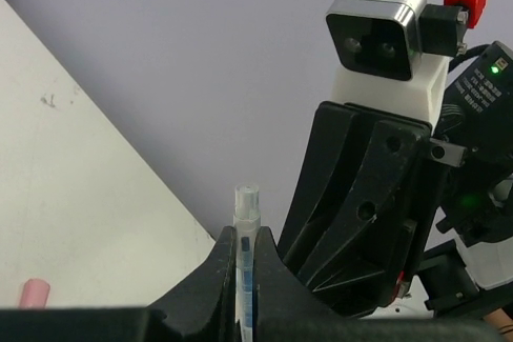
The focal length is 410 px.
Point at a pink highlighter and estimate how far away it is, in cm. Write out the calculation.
Position in the image: (35, 289)
Opposite edges: (22, 291), (46, 297)
Size in the image = sqrt((46 - 22)^2 + (297 - 291)^2) = 25 px
True size ≈ 2.7 cm
Depth = focal length * true size / size in the image = 410 * 2.7 / 25 = 44.3 cm
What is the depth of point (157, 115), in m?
0.802
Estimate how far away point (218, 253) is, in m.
0.124
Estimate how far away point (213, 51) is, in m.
0.735
